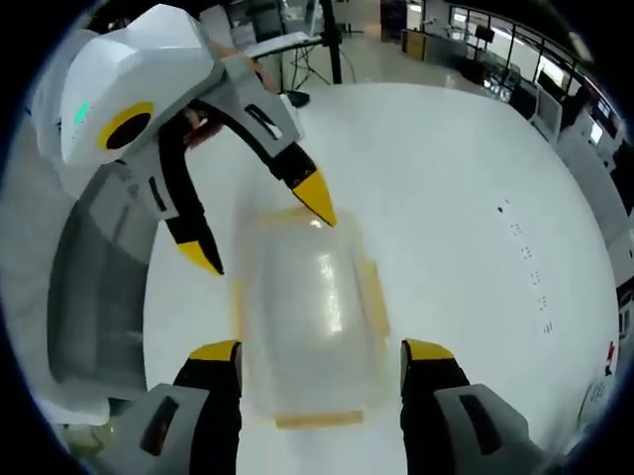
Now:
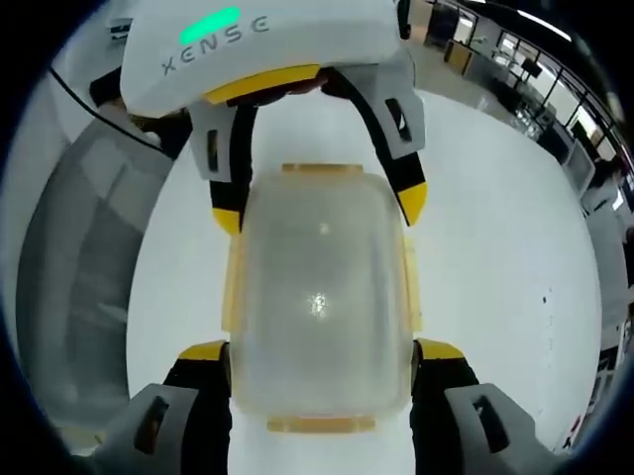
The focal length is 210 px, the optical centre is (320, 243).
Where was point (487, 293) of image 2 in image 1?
[420, 206]
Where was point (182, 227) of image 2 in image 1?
hidden
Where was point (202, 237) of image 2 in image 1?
hidden
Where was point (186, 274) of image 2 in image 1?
hidden
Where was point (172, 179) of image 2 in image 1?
hidden
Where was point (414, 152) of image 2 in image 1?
moved
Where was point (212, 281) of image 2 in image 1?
hidden
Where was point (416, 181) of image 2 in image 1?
moved
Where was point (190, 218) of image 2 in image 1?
hidden
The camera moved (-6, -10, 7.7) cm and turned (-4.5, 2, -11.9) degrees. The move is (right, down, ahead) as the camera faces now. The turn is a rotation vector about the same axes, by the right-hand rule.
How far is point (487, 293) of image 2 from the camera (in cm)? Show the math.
Match in image 1: (420, 206)
Lens distortion: too large to triangulate
Depth ≈ 18.3 cm
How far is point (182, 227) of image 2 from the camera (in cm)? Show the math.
Match in image 1: hidden, so can't triangulate
Depth ≈ 21.2 cm
